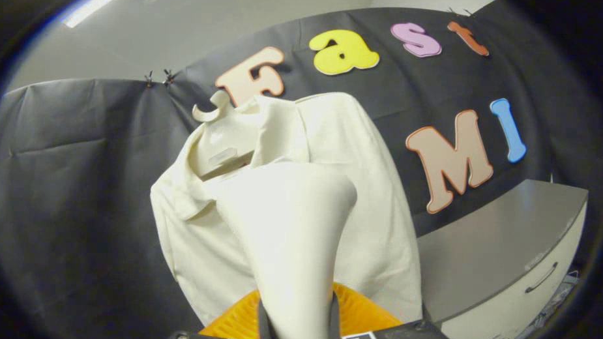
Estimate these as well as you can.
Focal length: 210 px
Input: The cream collared shirt at (373, 212) is how far from the camera? (in cm) A rough figure will do. Spell it out.
Output: Twenty-two centimetres
Input: Does the gap between the lens and the point at (426, 142) exceed 90 centimetres? Answer yes or no.
Output: No
Input: please estimate depth for the point at (311, 128)
(in cm) A rough figure will do. Spell it out.
Output: Twenty-six centimetres
Input: does the point at (215, 242) sit further than 40 centimetres away from the lens
Answer yes or no.
Output: No
Input: Are the camera and the point at (235, 57) separated by more than 100 centimetres? Answer yes or no.
Output: No
Input: Do you think the point at (420, 174) or the point at (412, 247) is closer to the camera?
Output: The point at (412, 247)
Input: How much distance separates the camera from the point at (435, 170)? (in cm) A rough figure will do. Spell it out.
Output: Fifty-nine centimetres
